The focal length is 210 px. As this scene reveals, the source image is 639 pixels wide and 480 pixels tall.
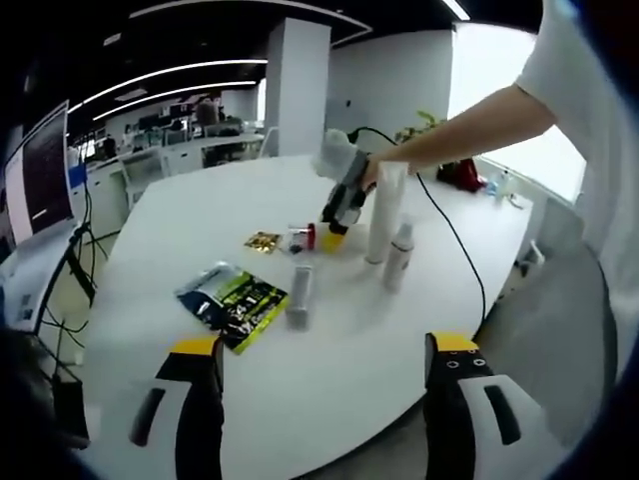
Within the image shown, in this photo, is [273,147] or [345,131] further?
[345,131]

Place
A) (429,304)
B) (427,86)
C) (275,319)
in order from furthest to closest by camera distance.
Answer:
(427,86)
(429,304)
(275,319)

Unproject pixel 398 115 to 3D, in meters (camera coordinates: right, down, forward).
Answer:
(1.025, -1.700, 2.405)

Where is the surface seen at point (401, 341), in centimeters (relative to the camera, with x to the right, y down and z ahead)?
(10.2, 13.3, 24.2)

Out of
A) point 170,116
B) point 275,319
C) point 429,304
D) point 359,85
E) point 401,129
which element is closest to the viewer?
point 275,319

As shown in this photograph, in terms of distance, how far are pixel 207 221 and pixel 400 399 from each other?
1.757ft

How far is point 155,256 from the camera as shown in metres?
0.34

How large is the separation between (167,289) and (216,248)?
0.446 ft

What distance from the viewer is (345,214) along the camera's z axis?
1.112 feet

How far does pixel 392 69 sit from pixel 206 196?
3.05m

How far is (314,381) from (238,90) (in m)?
5.76

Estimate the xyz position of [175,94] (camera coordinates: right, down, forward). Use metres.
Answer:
(-3.467, -3.383, 3.100)

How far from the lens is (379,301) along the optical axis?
30.2cm

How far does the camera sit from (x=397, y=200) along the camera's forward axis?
280mm

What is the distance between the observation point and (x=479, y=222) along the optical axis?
0.59m

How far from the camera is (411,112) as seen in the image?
2242 mm

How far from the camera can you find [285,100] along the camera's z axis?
2380mm

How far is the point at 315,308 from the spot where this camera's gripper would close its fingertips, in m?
0.17

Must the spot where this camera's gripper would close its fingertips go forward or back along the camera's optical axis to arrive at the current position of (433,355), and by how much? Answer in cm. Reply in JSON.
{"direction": "back", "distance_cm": 4.7}

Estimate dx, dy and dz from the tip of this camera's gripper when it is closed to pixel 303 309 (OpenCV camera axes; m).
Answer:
(-0.023, 0.035, 0.126)

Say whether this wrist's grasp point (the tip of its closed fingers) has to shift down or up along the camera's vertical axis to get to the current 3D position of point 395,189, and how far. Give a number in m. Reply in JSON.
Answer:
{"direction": "up", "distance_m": 0.118}

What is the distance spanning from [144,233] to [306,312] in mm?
496

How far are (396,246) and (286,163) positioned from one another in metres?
0.88

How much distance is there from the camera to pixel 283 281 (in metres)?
0.33

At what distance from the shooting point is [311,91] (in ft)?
8.10

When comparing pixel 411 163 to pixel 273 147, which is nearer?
pixel 411 163

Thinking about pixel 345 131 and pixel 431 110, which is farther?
pixel 345 131
